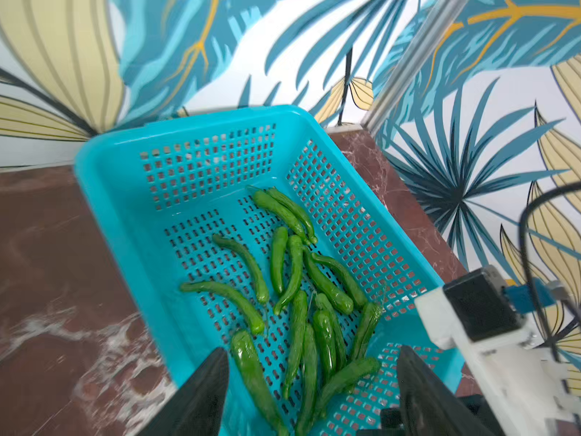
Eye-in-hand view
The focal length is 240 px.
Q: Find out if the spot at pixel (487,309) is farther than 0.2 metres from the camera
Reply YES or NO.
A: NO.
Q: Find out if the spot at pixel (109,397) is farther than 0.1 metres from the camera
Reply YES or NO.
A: YES.
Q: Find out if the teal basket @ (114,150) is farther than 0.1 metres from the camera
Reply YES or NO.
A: YES.
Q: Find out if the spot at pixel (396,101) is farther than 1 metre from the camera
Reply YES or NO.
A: NO.
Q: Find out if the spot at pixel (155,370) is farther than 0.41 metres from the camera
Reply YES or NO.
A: NO.
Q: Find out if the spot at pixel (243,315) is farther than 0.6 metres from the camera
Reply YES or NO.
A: NO.
